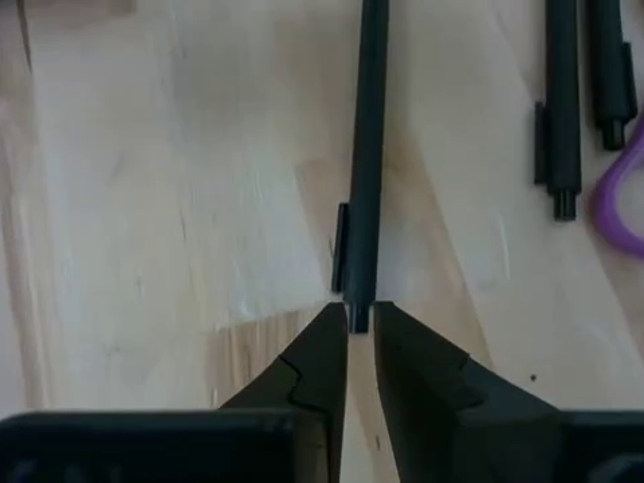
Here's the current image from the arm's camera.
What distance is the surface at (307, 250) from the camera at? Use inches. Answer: 5.6 inches
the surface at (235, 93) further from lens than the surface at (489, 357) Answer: Yes
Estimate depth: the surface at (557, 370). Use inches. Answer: 5.1 inches
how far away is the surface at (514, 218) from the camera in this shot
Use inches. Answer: 5.6 inches
